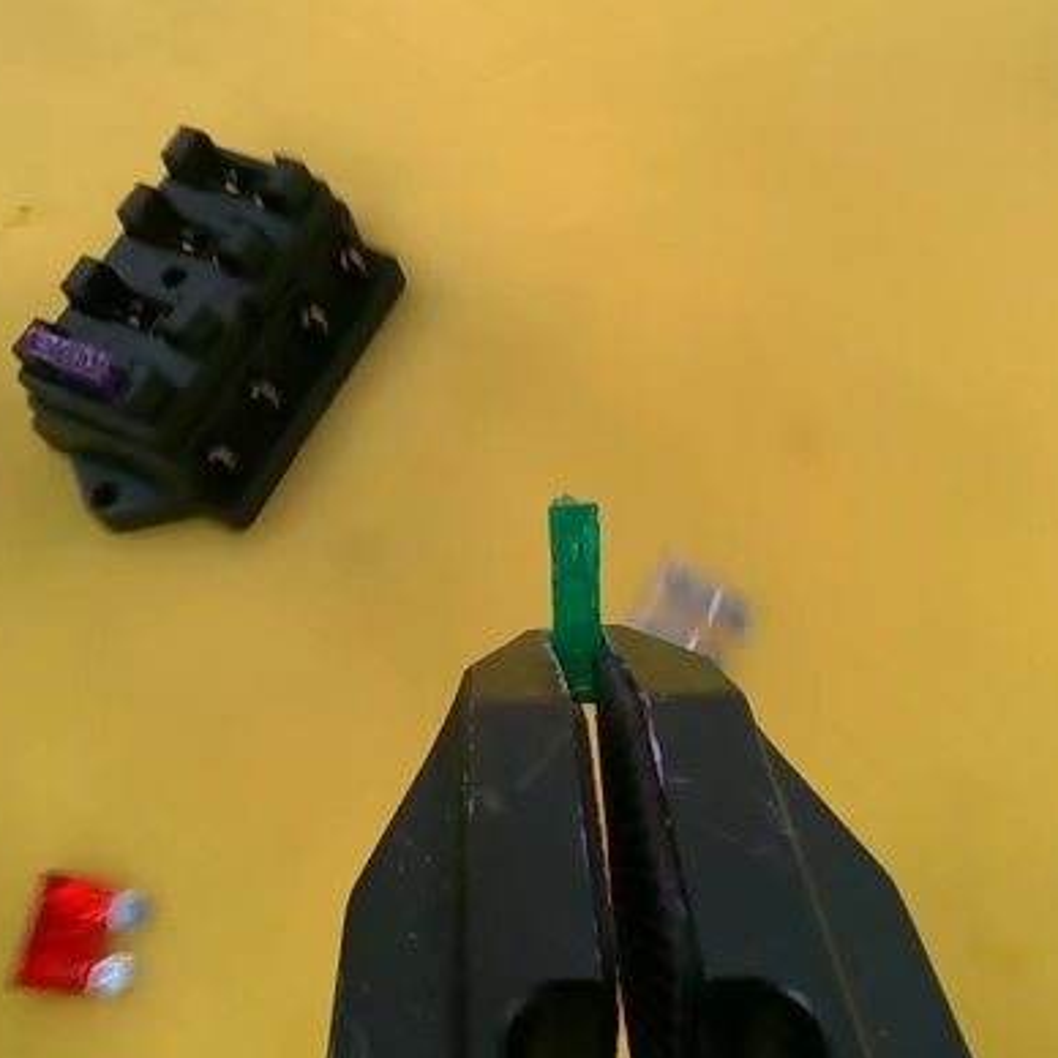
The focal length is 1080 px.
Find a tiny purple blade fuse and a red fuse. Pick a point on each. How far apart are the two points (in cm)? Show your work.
Tiny purple blade fuse: at (50, 353), depth ≈ 18.7 cm
Red fuse: at (80, 912), depth ≈ 17.6 cm
Difference across the image ≈ 9.5 cm
Depth difference = 18.7 - 17.6 = 1.1 cm
Straight-line distance = √(difference across the image² + depth difference²) = √(9.5² + 1.1²) = 9.6 cm
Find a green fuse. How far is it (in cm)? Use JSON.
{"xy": [576, 636], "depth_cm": 9.4}
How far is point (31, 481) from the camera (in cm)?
21.4
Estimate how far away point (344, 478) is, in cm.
20.5
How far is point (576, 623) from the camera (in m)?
0.095
